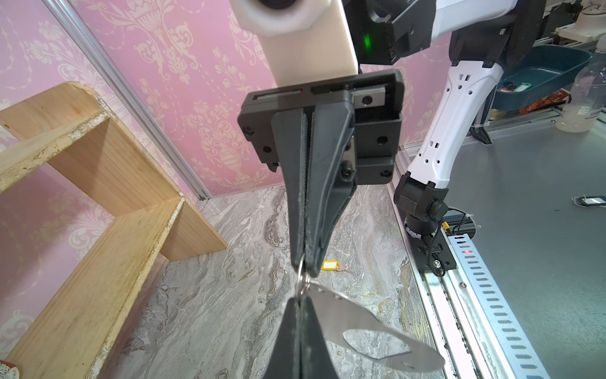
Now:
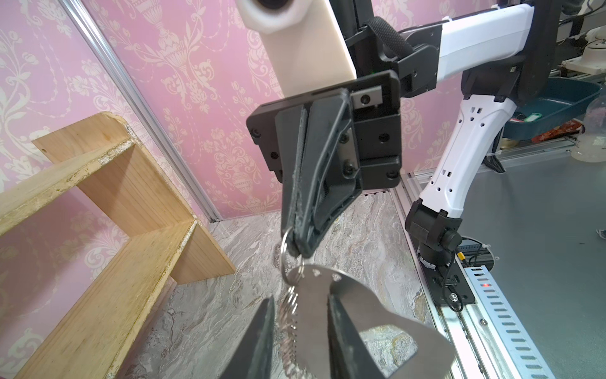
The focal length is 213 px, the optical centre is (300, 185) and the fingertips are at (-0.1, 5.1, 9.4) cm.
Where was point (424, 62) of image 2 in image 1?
[420, 16]
